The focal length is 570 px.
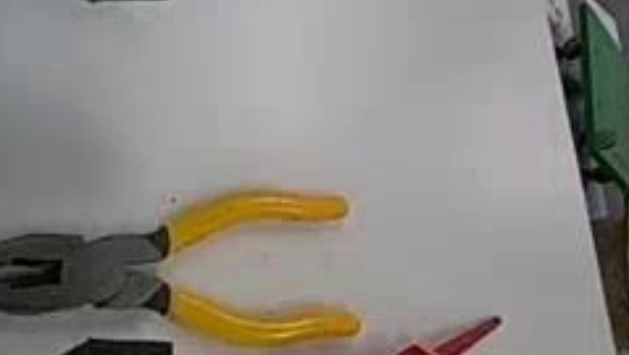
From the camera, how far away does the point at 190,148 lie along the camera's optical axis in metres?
0.240

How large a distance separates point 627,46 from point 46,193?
4.243m

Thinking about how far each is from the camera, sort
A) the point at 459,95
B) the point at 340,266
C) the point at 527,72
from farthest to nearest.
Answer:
the point at 527,72
the point at 459,95
the point at 340,266

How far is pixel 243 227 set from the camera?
248mm

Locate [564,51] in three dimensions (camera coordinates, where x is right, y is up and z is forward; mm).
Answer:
(1238, 627, 2688)

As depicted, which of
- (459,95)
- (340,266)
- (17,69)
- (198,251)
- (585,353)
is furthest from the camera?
(585,353)

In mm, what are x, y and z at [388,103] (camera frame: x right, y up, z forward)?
(45, 44, 341)

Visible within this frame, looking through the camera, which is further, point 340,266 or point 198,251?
point 340,266

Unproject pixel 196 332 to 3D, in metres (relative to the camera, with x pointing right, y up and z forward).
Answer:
(-0.043, -0.058, 0.221)

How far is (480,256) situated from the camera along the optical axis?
0.372m

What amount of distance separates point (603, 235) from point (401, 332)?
7.883 feet

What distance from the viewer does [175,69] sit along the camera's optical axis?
0.797ft

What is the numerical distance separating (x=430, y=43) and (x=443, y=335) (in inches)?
7.77

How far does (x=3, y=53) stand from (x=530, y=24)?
463 mm

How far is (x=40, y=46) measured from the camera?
0.207 meters

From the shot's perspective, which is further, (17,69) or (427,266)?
(427,266)

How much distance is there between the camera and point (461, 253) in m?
0.357

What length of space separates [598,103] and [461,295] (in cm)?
233.3

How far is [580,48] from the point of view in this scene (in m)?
2.695

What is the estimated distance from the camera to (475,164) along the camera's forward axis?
1.299 ft

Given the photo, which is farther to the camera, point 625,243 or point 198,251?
point 625,243

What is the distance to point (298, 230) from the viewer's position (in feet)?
0.883

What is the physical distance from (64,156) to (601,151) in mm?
2392
